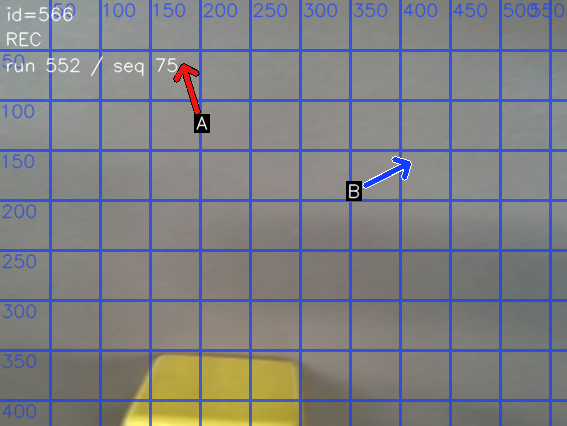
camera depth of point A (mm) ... 191
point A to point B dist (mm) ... 79
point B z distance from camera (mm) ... 196
